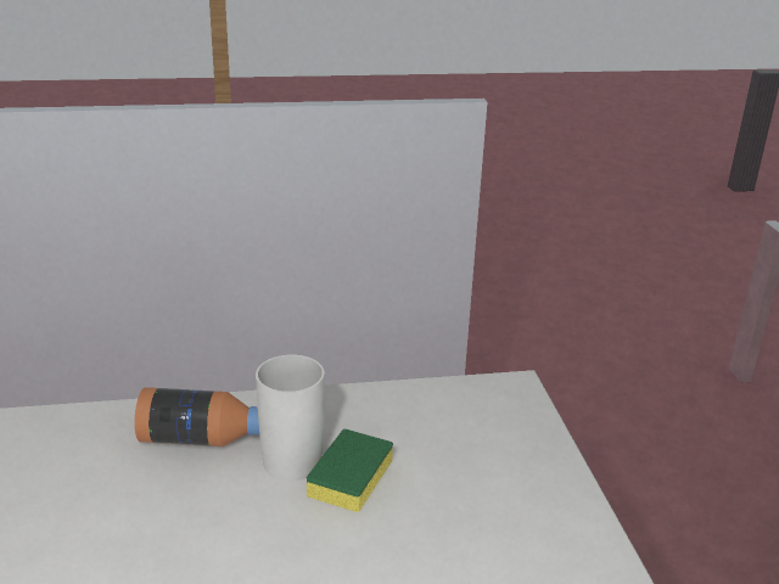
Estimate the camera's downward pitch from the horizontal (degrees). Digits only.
28
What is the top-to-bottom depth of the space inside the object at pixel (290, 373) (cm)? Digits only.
10.6
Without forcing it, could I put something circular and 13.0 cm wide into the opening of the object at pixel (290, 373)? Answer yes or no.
no
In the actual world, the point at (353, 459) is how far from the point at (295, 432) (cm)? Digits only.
6.9
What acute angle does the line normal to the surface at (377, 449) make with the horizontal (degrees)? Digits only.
89
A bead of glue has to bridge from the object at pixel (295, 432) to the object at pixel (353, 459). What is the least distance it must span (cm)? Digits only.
0.6
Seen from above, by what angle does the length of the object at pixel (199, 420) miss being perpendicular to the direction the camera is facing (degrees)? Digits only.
3
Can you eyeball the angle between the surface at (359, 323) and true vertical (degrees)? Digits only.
0
